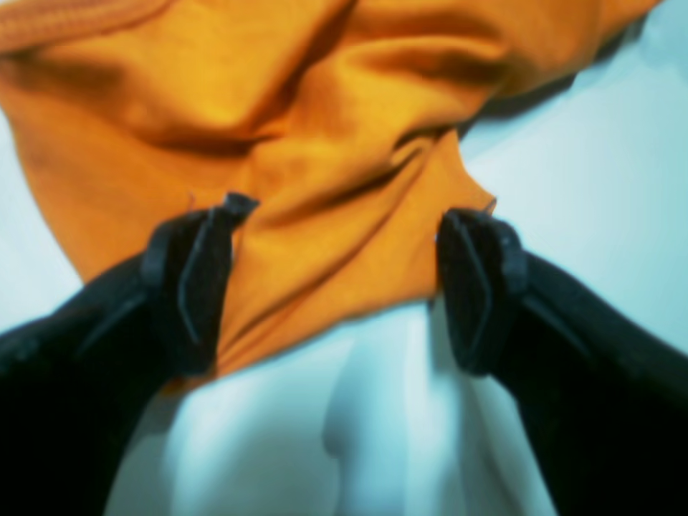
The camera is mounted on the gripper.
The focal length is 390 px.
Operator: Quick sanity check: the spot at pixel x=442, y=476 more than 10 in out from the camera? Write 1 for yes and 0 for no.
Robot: 0
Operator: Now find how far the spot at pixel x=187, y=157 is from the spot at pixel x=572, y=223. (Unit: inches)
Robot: 5.5 in.
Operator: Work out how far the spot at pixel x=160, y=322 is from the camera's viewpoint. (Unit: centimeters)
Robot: 7.3 cm.
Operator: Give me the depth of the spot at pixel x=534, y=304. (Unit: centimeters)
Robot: 6.8 cm.
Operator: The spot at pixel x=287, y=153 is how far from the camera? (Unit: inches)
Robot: 4.5 in.
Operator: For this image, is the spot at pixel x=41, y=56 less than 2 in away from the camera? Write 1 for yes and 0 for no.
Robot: 0
